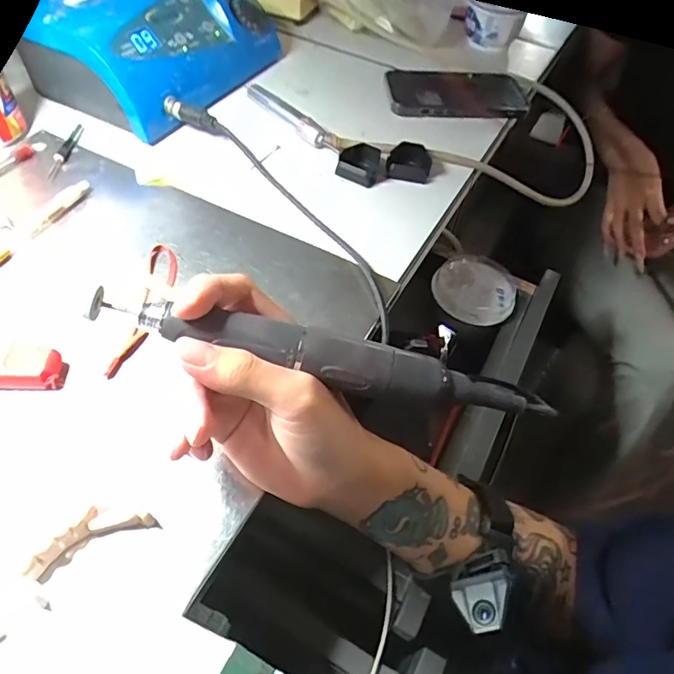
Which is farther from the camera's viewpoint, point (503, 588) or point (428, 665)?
point (428, 665)

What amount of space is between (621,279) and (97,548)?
762mm

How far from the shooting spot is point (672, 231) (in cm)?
66.6

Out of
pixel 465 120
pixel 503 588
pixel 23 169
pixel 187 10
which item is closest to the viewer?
pixel 503 588

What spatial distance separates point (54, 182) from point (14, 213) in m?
0.047

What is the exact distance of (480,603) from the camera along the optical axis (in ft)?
0.830

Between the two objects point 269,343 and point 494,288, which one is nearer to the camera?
point 269,343

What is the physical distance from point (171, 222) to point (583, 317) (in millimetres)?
673

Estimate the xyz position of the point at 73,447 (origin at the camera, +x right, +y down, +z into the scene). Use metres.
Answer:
(-0.146, 0.062, 0.275)

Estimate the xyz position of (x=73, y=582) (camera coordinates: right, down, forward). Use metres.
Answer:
(-0.125, 0.116, 0.234)

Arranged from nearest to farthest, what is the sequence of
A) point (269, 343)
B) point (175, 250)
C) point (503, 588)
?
point (269, 343)
point (503, 588)
point (175, 250)

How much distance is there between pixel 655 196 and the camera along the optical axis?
64.3 cm

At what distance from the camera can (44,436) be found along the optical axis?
0.916 ft

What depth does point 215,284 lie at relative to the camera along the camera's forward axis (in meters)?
0.223

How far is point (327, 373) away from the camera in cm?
22.7

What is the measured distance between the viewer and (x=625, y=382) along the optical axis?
2.128 ft

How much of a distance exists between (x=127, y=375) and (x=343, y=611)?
0.252 metres

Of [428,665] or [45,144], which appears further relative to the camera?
[45,144]

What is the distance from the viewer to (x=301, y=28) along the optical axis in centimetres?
65.6

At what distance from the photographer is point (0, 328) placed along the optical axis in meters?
0.319

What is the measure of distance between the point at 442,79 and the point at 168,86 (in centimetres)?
37.5

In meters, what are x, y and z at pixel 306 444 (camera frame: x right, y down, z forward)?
(-0.014, 0.048, 0.221)

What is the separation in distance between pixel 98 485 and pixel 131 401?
0.049 m
